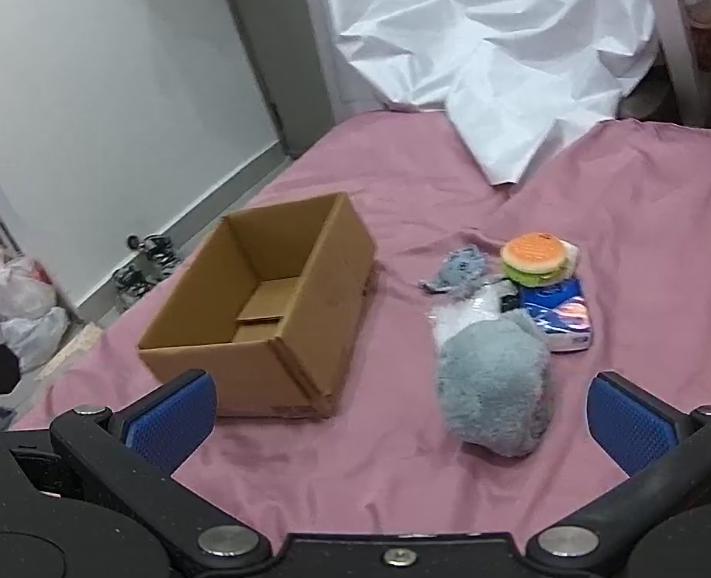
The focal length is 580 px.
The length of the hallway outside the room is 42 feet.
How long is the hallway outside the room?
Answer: 42 feet
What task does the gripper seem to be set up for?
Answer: It seems to be set up to pick up the items on the bed-like surface and put them in the box.
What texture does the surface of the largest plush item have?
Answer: Soft and fluffy
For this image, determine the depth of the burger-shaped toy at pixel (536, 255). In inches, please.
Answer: 18.2
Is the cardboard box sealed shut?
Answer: No, the box is open at the top.
